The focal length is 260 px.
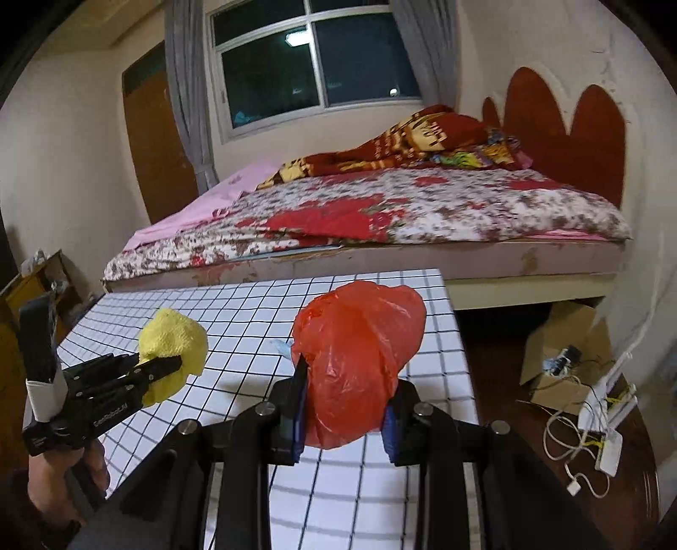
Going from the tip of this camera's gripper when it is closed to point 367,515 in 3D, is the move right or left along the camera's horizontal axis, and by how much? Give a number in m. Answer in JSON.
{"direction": "right", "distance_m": 0.023}

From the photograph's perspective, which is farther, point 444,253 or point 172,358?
point 444,253

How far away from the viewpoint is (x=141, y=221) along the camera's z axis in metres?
2.156

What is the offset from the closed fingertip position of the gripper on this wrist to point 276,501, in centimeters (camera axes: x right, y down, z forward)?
(-6.5, 17.4, 6.3)

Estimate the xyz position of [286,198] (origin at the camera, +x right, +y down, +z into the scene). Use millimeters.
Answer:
(-197, -339, 886)

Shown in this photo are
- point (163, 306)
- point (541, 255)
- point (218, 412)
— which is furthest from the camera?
point (163, 306)

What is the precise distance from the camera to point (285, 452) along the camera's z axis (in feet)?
0.212

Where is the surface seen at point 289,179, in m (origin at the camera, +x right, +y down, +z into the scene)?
(-0.265, -0.587, 1.247)

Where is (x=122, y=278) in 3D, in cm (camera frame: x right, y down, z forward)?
(-80.1, -5.2, 70.6)

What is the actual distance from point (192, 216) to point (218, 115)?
1425mm

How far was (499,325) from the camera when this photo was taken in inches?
35.13

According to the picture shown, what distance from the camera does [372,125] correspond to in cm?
162.0

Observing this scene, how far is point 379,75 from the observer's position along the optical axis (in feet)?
4.672

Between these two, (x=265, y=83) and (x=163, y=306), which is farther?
(x=265, y=83)

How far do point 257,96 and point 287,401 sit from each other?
7.533 feet

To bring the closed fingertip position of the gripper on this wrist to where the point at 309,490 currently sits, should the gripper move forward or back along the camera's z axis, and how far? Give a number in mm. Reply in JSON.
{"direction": "forward", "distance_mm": 73}

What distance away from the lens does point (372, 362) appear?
0.277 feet

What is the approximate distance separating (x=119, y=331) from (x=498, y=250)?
0.960m

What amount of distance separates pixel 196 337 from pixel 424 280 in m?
0.394

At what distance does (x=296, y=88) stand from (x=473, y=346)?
2073mm

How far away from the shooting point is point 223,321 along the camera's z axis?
0.472 metres

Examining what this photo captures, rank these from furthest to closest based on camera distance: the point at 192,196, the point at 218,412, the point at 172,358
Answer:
the point at 192,196
the point at 218,412
the point at 172,358

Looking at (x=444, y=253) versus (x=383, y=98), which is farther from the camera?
(x=383, y=98)

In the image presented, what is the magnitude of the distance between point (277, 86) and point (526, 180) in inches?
73.33

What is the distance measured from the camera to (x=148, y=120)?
151.7 centimetres

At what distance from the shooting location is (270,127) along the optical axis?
170.4 cm

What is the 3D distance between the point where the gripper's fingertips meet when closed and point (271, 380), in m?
0.243
